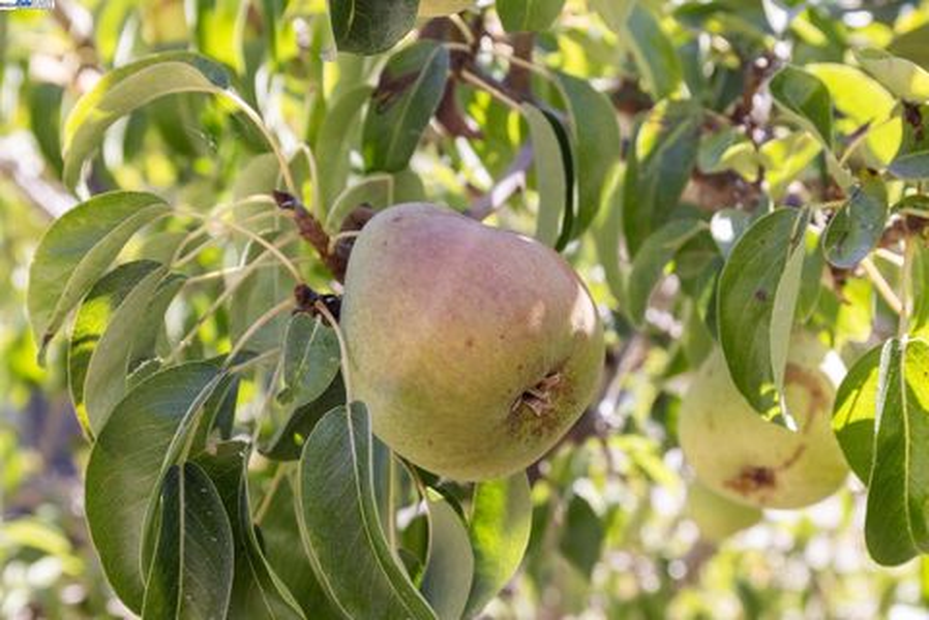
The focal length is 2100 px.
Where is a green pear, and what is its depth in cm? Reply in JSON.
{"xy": [467, 341], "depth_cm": 54.7}
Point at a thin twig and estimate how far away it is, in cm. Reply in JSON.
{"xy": [881, 285], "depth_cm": 65.6}
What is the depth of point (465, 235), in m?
0.569
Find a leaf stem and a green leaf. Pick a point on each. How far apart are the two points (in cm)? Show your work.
Leaf stem: pixel (256, 241), depth ~ 64.6 cm
Green leaf: pixel (138, 467), depth ~ 56.5 cm
Difference across the image ~ 6.8 cm
Depth difference = 64.6 - 56.5 = 8.1 cm
Total distance = sqrt(difference across the image**2 + depth difference**2) = sqrt(6.8**2 + 8.1**2) = 10.6 cm
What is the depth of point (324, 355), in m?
0.574
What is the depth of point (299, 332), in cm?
58.0
